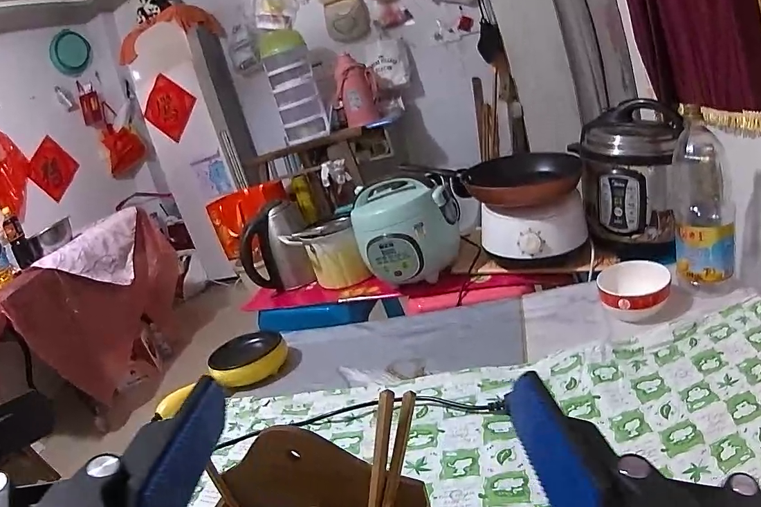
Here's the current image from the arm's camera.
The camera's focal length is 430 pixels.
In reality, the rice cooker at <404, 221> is 217 mm wide.
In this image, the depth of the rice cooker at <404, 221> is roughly 821 mm.
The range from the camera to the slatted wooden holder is 234 mm.
